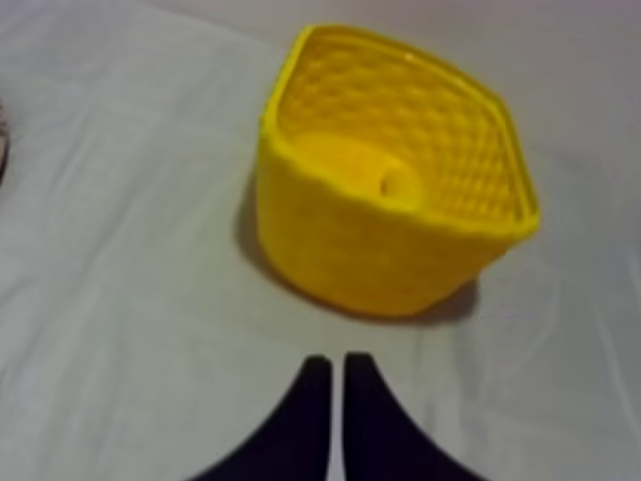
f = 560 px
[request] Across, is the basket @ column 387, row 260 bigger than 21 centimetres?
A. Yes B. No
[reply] B.
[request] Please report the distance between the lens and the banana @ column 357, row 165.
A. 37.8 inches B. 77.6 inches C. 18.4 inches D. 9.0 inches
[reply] C.
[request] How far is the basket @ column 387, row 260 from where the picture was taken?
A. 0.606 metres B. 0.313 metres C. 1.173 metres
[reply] B.
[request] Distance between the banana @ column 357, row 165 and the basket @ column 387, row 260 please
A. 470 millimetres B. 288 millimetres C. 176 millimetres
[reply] C.
